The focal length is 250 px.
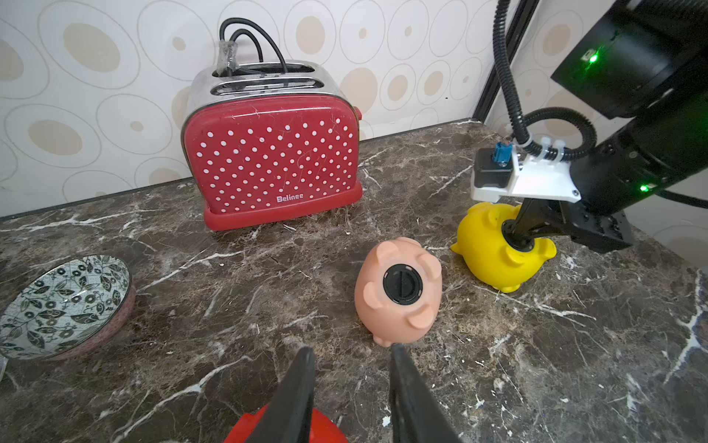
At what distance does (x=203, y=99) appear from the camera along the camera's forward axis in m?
0.31

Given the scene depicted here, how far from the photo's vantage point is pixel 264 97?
0.32m

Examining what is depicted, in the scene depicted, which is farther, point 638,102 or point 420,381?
point 638,102

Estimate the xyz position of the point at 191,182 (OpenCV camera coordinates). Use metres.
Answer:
(-0.320, -0.073, 0.500)

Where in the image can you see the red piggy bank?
[329, 425]

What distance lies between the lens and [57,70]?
1.190ft

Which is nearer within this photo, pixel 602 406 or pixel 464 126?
pixel 602 406

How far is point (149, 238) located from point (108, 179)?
0.18m

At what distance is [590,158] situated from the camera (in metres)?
0.23

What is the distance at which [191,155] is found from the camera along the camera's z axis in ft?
1.06

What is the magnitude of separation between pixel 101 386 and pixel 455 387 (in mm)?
406

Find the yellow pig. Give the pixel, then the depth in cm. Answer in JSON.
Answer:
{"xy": [494, 261], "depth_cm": 33.5}

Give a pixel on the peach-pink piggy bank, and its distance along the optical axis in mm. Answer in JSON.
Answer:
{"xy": [398, 295], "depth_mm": 271}

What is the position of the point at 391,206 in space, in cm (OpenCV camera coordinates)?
(8.2, -2.8, 49.0)

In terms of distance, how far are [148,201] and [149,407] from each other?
33.3 centimetres

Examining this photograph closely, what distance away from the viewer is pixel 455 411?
282mm

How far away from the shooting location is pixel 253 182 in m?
0.37

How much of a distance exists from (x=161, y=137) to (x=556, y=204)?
62.9 centimetres

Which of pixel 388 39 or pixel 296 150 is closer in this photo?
pixel 296 150

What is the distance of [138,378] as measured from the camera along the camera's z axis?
284mm
